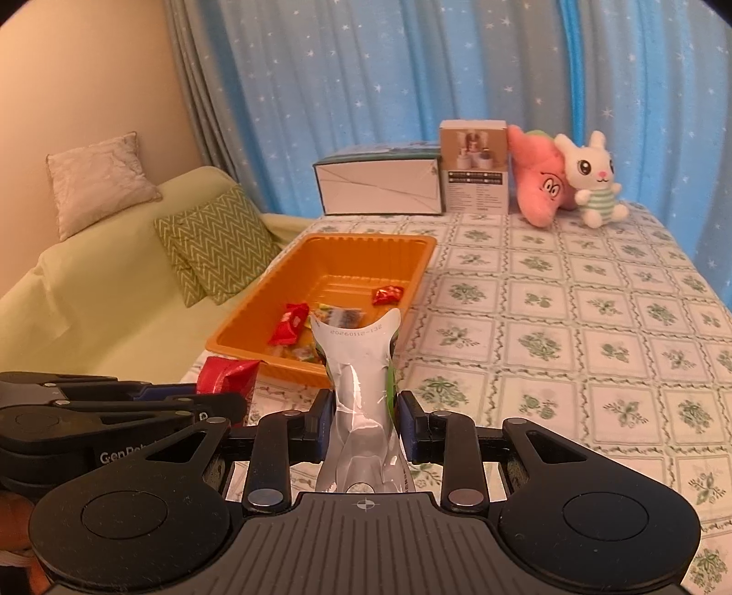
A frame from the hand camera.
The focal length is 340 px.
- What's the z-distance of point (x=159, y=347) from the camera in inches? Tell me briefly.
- The photo places point (x=159, y=347) at a depth of 41.5 in.
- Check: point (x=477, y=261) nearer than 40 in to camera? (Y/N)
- Y
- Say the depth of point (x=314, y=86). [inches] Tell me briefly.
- Point (x=314, y=86) is at a depth of 39.1 in.
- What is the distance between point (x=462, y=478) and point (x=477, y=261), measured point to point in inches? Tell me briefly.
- The 3D distance between point (x=462, y=478) and point (x=477, y=261) comes to 19.6 in.
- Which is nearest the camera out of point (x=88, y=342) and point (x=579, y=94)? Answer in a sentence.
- Comparing point (x=88, y=342) and point (x=579, y=94), the smaller distance from the camera belongs to point (x=579, y=94).
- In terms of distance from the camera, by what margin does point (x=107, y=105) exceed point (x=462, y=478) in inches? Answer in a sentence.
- The additional distance from the camera to point (x=107, y=105), beyond point (x=462, y=478), is 36.0 in.
